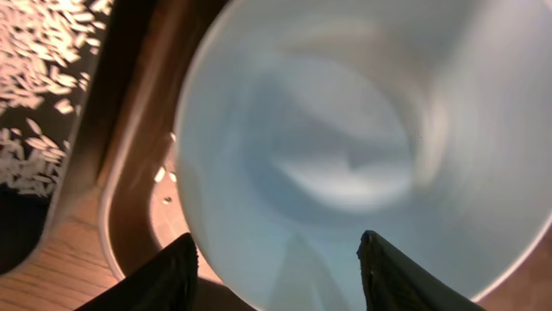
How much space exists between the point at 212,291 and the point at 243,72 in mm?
106

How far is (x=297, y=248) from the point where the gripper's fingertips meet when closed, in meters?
0.039

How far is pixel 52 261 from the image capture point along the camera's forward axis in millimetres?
130

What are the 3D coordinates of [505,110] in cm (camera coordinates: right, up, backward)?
(11.0, 2.1, -13.1)

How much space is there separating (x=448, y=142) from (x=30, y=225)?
18.5 cm

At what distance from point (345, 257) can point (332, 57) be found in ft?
0.301

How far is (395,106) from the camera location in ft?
0.412

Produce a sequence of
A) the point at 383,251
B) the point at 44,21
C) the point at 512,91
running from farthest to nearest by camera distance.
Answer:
the point at 512,91 > the point at 44,21 > the point at 383,251

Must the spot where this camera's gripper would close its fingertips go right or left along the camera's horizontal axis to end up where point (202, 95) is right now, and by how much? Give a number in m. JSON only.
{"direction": "left", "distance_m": 0.027}

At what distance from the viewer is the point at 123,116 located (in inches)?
4.58

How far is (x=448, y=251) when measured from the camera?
14.1 cm

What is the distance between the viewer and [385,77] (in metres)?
0.122

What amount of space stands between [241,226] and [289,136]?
1.76 inches

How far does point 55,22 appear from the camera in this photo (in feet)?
0.345

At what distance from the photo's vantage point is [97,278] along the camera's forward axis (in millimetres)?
134

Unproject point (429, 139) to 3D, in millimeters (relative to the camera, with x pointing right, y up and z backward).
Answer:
(74, 7, -132)

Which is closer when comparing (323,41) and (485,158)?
(323,41)

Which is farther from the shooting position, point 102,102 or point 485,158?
point 485,158

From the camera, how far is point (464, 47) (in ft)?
0.402

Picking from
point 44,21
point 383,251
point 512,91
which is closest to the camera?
point 383,251

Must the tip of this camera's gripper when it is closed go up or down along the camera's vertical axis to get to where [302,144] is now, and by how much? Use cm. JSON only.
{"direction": "up", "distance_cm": 3.9}

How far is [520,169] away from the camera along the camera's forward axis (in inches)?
5.32

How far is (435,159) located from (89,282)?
177mm

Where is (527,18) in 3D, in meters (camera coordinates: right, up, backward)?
(0.108, 0.058, -0.119)

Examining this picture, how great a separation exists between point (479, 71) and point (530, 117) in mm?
35

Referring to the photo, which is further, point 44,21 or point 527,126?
point 527,126

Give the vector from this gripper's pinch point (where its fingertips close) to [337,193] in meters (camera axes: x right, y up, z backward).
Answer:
(0.030, 0.017, -0.036)
